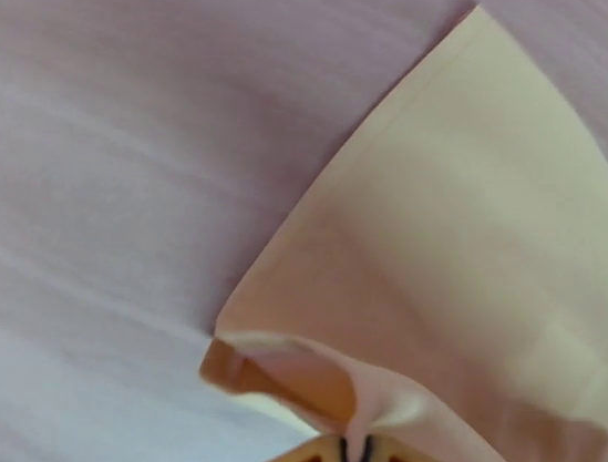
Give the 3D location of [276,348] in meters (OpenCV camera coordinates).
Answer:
(-0.017, 0.068, 0.266)

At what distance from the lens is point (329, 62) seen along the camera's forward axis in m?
0.279

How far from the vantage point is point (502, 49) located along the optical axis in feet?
0.987

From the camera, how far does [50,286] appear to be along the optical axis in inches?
9.72

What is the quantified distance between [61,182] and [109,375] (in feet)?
0.386

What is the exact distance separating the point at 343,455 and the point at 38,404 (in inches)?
9.87

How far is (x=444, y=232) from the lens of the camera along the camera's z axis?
28.7 cm

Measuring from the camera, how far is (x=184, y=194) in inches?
10.34

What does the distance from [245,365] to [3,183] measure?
0.190 meters

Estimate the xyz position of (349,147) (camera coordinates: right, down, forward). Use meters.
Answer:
(0.027, -0.050, 0.279)

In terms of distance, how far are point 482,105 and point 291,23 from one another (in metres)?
0.140

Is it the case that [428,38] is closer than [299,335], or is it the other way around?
[299,335]

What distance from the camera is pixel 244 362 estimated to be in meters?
0.264

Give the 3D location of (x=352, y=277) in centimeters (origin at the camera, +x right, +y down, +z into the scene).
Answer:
(2.9, 2.8, 27.6)

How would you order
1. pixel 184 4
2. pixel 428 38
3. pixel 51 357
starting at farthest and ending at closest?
pixel 428 38 → pixel 184 4 → pixel 51 357

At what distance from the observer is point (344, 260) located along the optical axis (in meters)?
0.276

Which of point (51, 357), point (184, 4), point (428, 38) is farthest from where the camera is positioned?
point (428, 38)

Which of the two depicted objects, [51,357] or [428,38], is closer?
[51,357]

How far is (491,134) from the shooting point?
0.969 ft

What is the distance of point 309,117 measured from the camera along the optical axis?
27.6 centimetres

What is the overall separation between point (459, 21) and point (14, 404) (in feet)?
1.322

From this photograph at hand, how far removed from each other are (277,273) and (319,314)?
3.5 centimetres

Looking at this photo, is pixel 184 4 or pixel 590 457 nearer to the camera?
pixel 184 4
